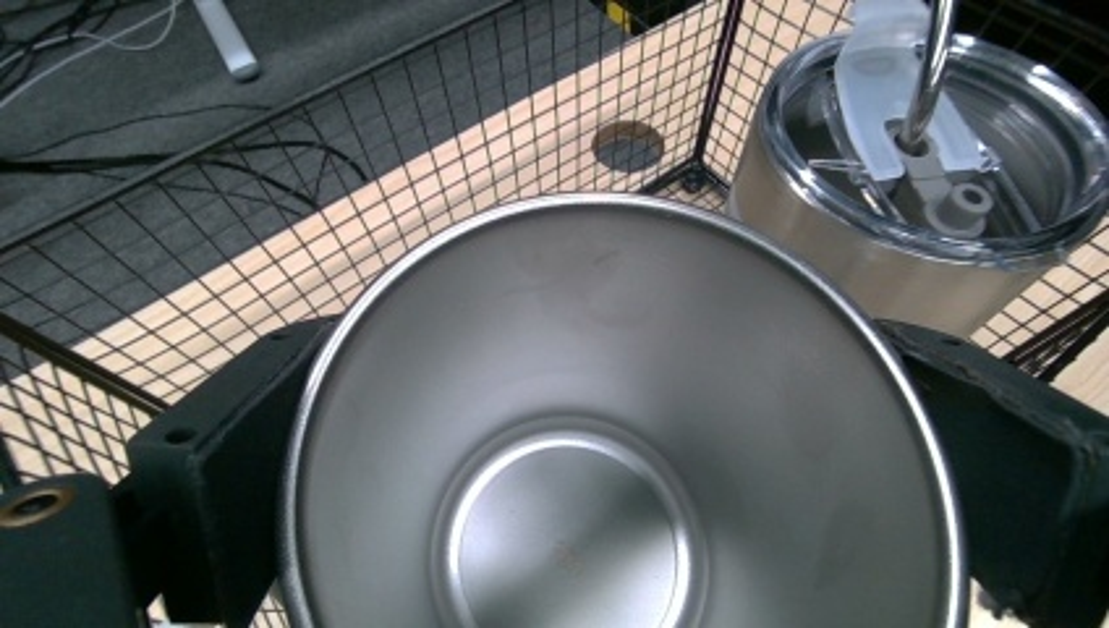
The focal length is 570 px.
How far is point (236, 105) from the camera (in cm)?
132.7
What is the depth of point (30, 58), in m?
1.42
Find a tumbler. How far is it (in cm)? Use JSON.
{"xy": [851, 249], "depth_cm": 13.7}
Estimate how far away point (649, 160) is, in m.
0.38
